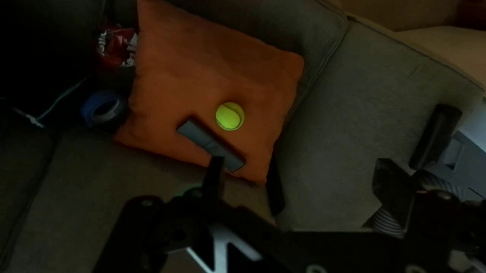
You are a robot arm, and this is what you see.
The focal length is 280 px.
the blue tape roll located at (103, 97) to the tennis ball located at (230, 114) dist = 12.2 inches
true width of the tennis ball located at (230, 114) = 2.4 inches
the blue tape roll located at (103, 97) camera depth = 25.8 inches
